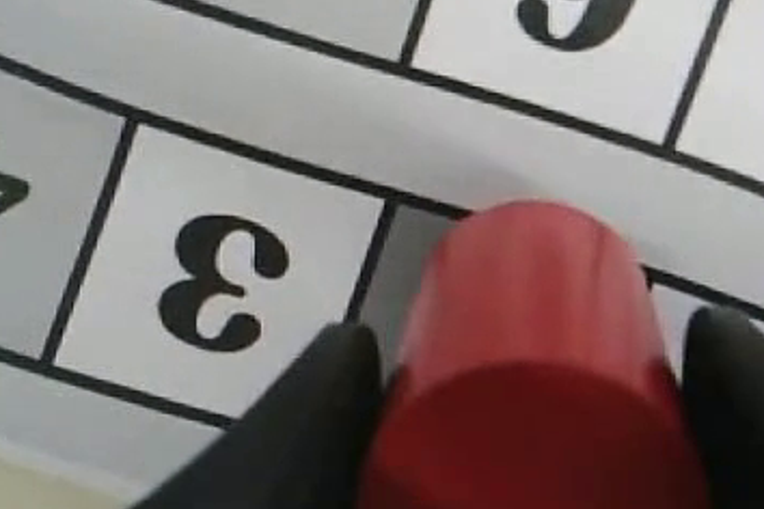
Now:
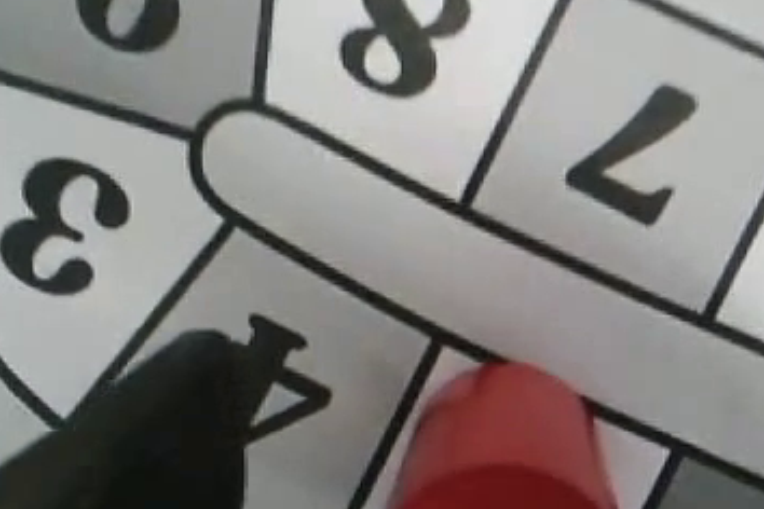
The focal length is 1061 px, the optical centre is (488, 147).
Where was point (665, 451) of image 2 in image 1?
[380, 202]
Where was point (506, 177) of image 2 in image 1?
out of view
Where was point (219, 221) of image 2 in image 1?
out of view
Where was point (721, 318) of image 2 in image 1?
[418, 64]
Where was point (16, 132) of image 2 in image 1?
out of view
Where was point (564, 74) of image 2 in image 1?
out of view
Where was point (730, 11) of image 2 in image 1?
out of view
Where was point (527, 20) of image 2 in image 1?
out of view
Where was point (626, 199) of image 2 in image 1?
out of view
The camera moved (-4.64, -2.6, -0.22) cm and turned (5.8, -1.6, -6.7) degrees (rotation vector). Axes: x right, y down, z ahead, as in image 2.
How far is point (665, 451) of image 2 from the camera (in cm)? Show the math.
Match in image 1: (380, 202)
Lens distortion: small
Without the rotation = (380, 202) rotated by (-5.8, 1.6, 6.7) degrees = (397, 299)
Disparity in x = 397 - 665 = -268 px
Pixels from centre = 397 - 488 = -91 px
Depth = (focal length * move right - pixels from centre * move ahead) / disparity = (1061 * (-4.64) - (-91) * (-0.22)) / (-268) = (-4923.04 - 20.02) / (-268) = -4943.06 / (-268) = 18.4 cm
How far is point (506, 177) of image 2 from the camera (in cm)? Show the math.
Match in image 1: out of view, so can't triangulate
Depth by eye ≈ 18.2 cm
